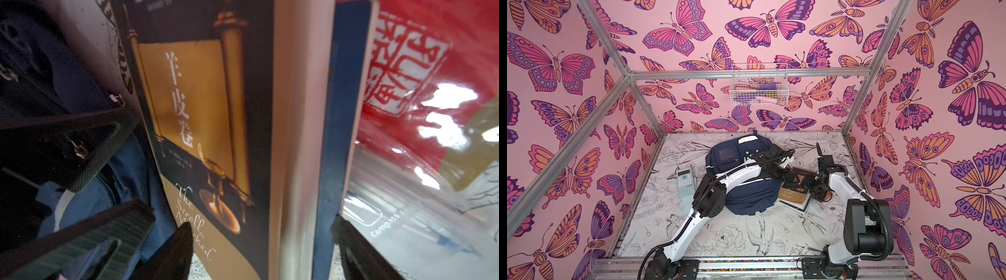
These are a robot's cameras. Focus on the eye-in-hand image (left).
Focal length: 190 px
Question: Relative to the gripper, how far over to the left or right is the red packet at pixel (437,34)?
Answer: 7.2 cm right

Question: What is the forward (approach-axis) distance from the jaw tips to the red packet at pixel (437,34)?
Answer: 2.3 cm

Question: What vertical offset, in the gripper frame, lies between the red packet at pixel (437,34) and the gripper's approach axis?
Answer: 8.4 cm up

